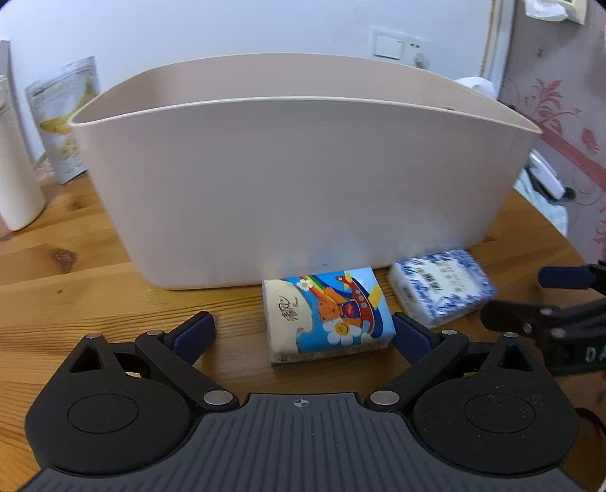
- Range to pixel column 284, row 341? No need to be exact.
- about 0.13 m
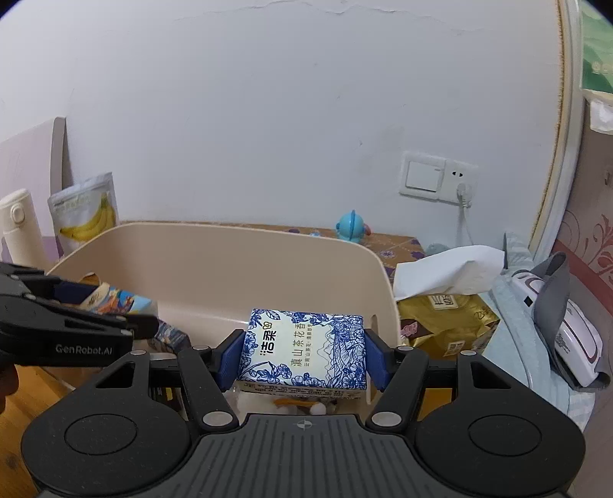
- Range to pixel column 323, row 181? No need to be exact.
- about 0.54 m
